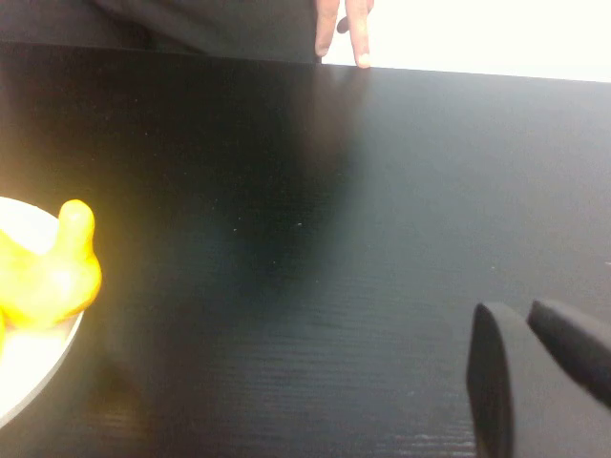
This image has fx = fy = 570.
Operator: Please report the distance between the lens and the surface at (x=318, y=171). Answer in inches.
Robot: That's 14.3 in.
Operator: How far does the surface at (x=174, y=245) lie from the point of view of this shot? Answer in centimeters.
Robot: It's roughly 29.9 cm from the lens.
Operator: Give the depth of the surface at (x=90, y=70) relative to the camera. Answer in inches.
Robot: About 16.8 in from the camera.
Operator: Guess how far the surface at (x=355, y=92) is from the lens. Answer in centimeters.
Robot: Its depth is about 44.1 cm.
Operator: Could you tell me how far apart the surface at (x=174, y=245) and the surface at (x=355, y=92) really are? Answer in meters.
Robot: Around 0.213 m.
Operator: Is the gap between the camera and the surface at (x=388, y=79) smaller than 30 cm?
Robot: no
